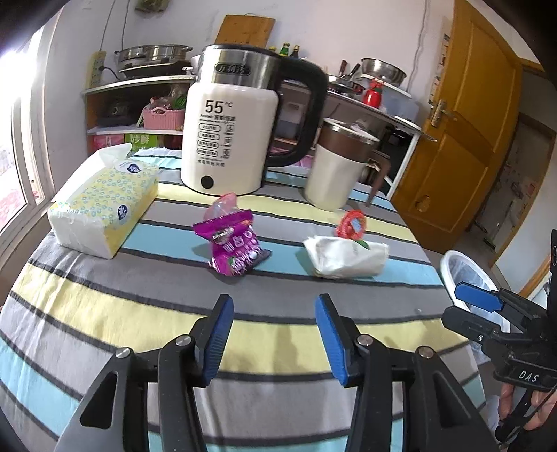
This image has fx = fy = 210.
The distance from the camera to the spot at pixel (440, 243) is 131.4 centimetres.
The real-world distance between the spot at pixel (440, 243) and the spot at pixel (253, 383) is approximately 176.5 centimetres.
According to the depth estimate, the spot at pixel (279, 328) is 17.1 centimetres from the camera.
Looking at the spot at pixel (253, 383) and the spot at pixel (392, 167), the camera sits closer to the spot at pixel (253, 383).
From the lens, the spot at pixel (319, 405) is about 12.4 centimetres away.
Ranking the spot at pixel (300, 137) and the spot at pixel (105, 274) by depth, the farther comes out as the spot at pixel (300, 137).
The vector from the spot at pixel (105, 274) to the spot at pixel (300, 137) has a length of 30.7 centimetres.
